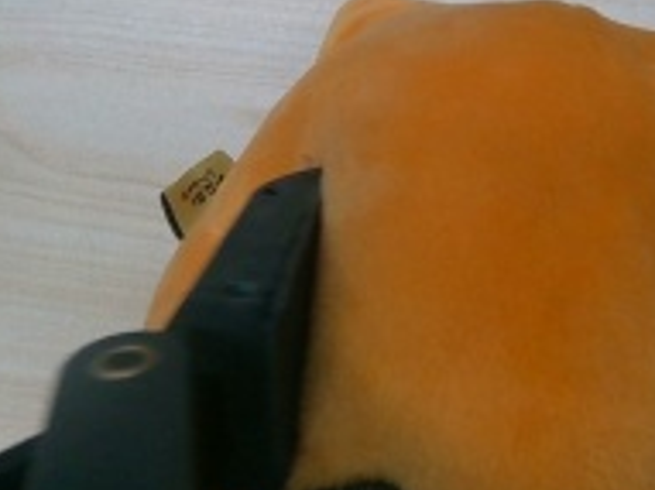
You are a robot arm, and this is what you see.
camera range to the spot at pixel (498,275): 8.1 centimeters
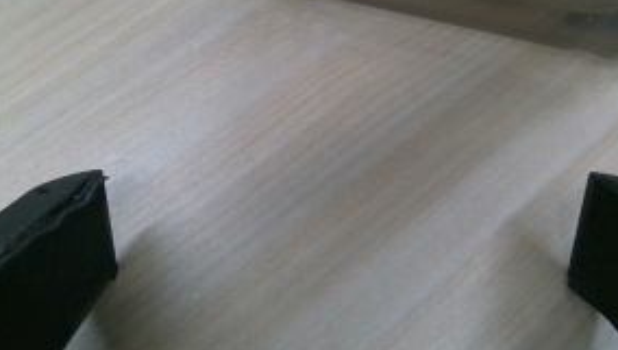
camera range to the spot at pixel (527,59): 12.4 centimeters
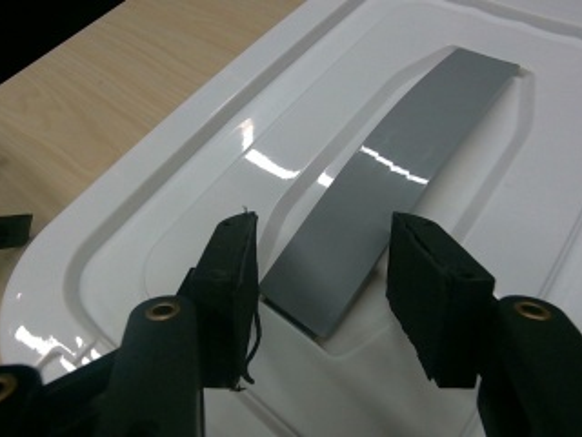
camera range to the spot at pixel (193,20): 41.2 centimeters
